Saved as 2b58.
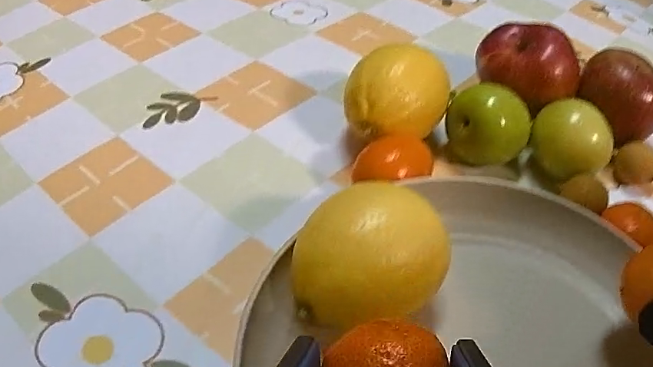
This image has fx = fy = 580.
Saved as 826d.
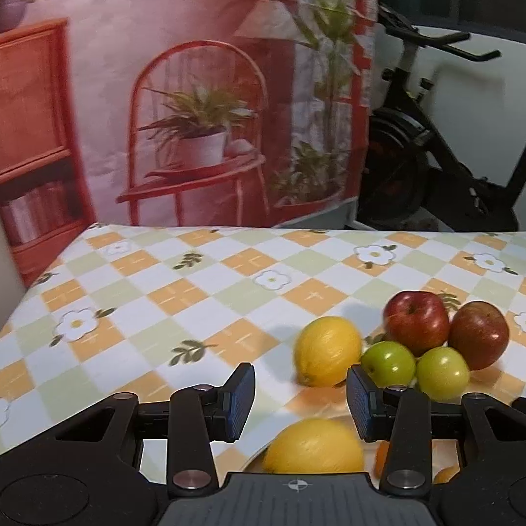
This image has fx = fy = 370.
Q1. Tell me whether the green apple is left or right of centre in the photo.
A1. right

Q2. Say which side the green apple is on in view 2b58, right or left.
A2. right

